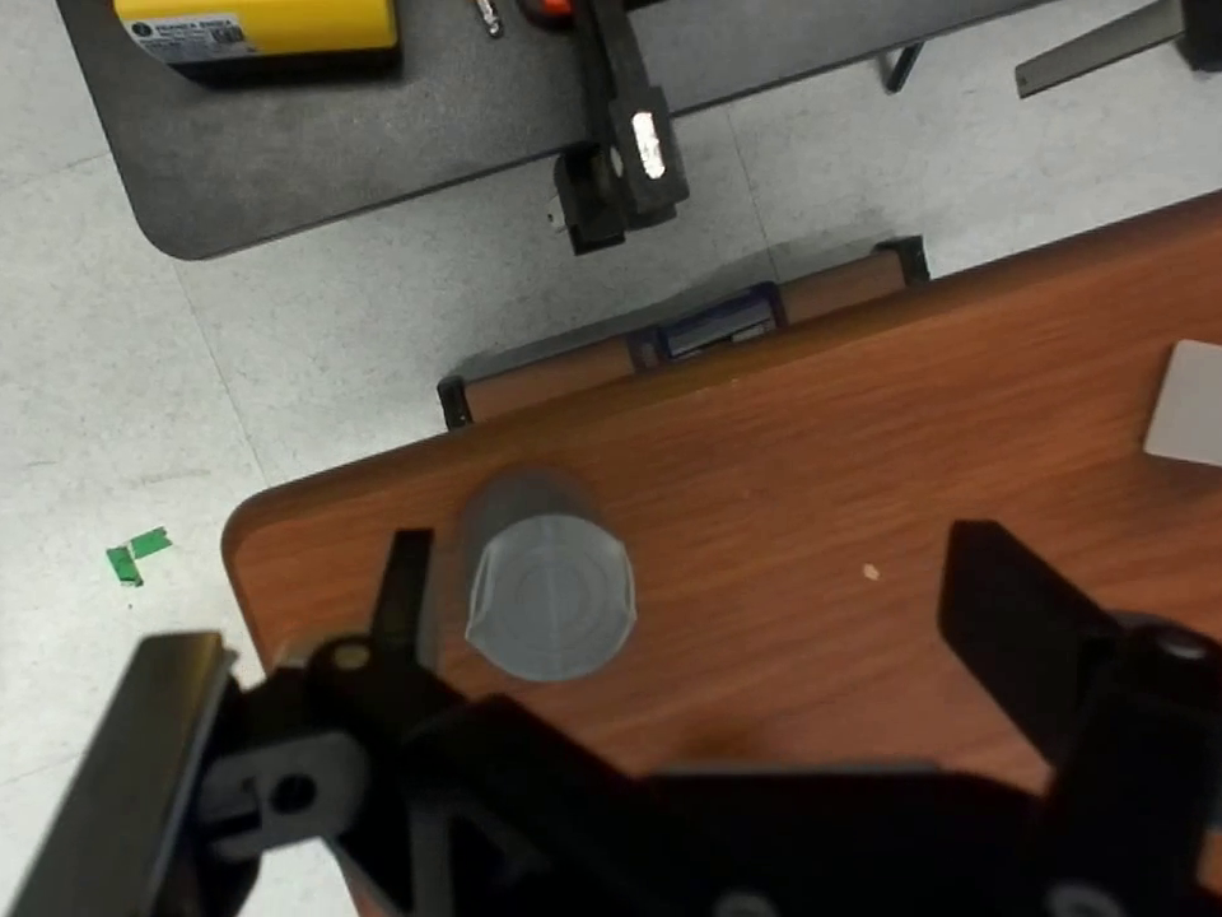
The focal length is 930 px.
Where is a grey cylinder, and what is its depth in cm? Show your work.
Position in the image: (546, 562)
Edge pixels: (466, 577), (632, 571)
Apparent size = sqrt((632 - 466)^2 + (577 - 571)^2) = 166 px
Real size ≈ 4.2 cm
Distance = focal length * real size / apparent size = 930 * 4.2 / 166 = 23.5 cm
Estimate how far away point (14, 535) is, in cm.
101.2
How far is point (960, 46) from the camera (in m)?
0.961
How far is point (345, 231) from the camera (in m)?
0.966
